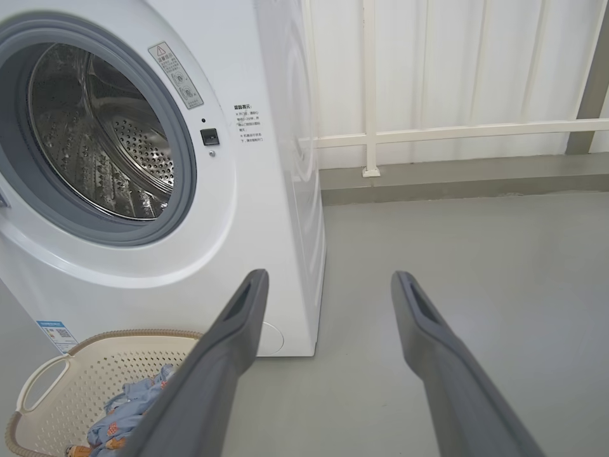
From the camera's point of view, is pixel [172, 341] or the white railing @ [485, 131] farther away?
white railing @ [485, 131]
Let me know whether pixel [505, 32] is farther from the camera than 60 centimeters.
yep
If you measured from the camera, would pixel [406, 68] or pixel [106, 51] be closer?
pixel [106, 51]
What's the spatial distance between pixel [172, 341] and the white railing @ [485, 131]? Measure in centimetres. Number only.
120.8
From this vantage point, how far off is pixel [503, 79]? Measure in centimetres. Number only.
107.0
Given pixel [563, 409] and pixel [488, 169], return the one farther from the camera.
pixel [488, 169]
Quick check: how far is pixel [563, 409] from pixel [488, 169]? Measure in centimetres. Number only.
92.7
